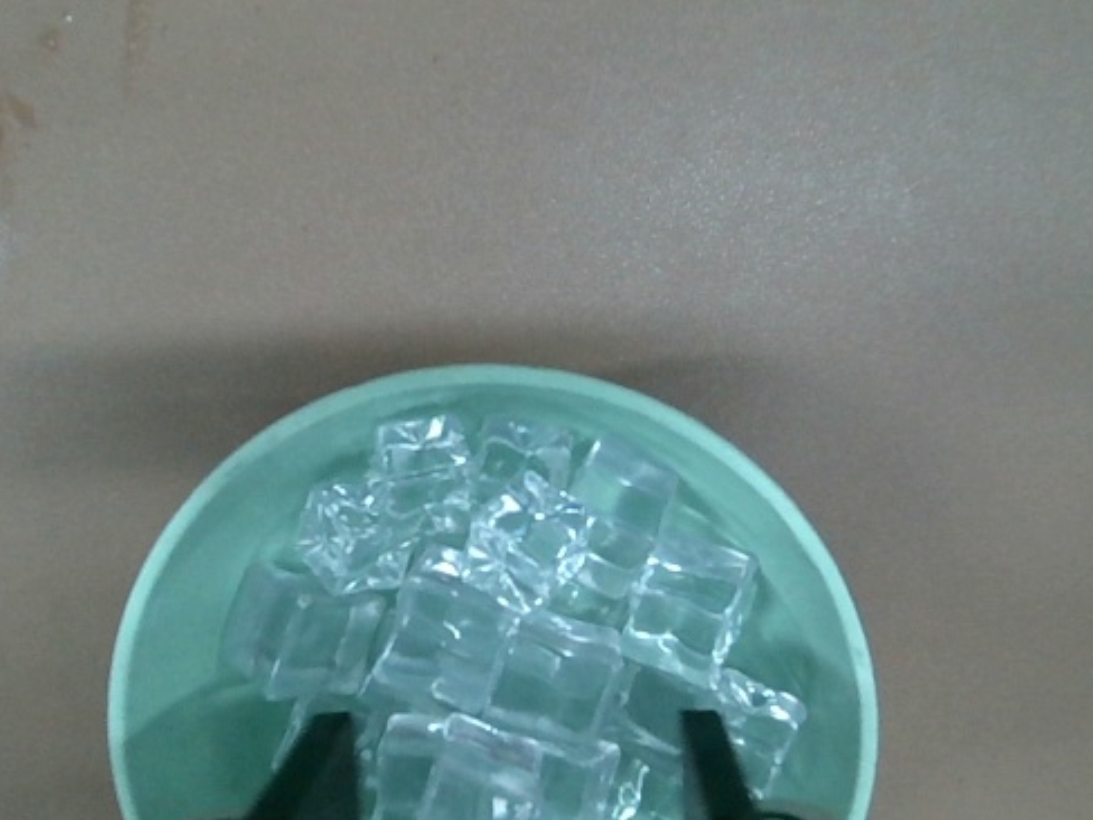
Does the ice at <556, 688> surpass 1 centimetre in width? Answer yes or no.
yes

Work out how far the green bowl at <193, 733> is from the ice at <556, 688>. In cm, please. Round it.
Approximately 7 centimetres.

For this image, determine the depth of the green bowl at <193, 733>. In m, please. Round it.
The depth is 0.17 metres.

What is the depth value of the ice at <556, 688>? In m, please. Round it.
0.18 metres from the camera.

